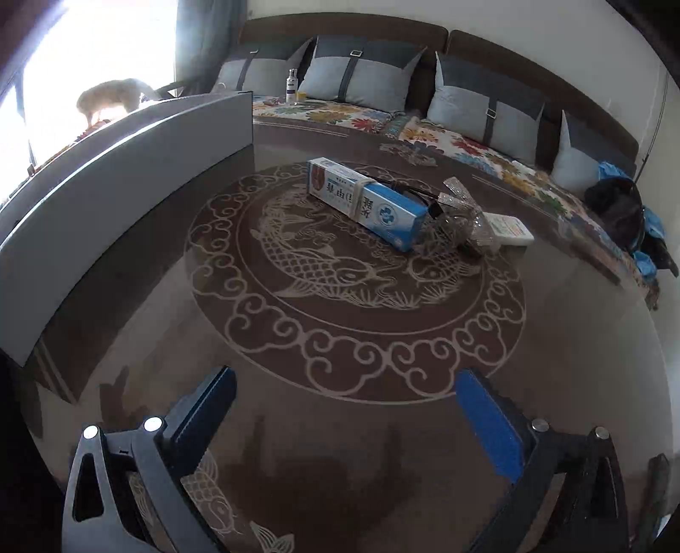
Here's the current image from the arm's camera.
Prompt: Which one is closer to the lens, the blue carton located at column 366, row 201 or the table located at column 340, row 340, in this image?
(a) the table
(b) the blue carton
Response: (a) the table

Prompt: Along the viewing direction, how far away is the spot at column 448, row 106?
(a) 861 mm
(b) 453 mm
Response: (a) 861 mm

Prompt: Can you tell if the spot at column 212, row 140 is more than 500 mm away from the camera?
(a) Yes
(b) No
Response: (b) No

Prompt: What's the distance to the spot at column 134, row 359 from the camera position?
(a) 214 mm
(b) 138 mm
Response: (b) 138 mm

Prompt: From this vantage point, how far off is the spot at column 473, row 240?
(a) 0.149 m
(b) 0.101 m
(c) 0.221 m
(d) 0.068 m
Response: (c) 0.221 m

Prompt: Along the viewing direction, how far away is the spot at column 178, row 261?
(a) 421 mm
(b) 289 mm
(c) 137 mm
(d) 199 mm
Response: (d) 199 mm

